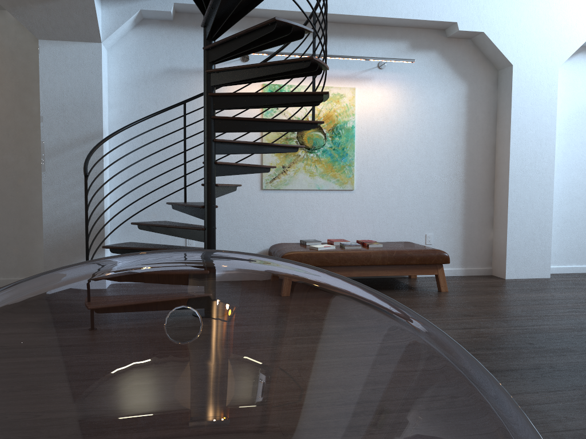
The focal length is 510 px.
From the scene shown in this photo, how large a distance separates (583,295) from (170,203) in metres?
4.30

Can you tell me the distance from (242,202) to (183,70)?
5.24ft

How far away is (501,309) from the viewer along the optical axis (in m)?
4.58

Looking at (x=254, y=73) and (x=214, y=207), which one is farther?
(x=214, y=207)

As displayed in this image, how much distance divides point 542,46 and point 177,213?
185 inches

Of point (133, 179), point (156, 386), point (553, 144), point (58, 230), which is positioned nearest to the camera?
point (156, 386)

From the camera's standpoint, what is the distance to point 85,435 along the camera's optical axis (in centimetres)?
48

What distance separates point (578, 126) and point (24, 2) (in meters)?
6.47

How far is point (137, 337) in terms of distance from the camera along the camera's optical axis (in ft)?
1.72

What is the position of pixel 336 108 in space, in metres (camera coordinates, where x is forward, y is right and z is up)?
(5.92, 0.50, 1.30)

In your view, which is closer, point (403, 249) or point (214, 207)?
point (214, 207)

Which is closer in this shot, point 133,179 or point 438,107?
point 133,179

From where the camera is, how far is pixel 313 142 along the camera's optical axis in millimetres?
5900

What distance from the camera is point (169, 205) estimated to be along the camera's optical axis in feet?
18.6

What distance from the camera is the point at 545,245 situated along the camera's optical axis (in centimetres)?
619

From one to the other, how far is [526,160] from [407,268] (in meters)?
2.16

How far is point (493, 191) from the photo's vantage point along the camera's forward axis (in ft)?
20.8

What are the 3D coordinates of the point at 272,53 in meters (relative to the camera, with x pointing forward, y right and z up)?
(5.49, -0.22, 1.80)

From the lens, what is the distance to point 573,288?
558cm

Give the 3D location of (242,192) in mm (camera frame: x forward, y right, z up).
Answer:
(5807, -580, 311)

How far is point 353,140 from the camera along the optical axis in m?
5.98

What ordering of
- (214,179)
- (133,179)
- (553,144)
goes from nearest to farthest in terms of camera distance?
(214,179), (133,179), (553,144)

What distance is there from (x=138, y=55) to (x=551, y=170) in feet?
16.4
